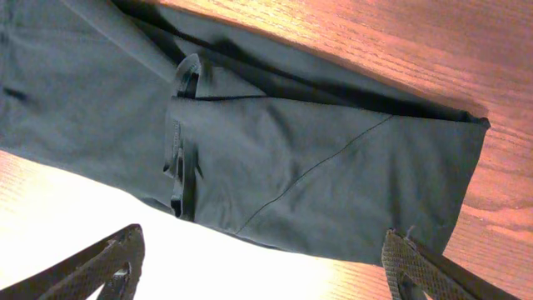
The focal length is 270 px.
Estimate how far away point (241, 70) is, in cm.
23.8
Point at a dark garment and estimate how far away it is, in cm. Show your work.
Position in the image: (291, 154)
Endpoints: (190, 220), (255, 35)
Span in the image = sqrt((255 - 190)**2 + (220 - 35)**2) = 196 px
Real span ~ 17.8 cm
Distance = focal length * real span / span in the image = 270 * 17.8 / 196 = 24.5 cm
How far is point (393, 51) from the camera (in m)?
0.228
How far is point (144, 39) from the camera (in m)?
0.230
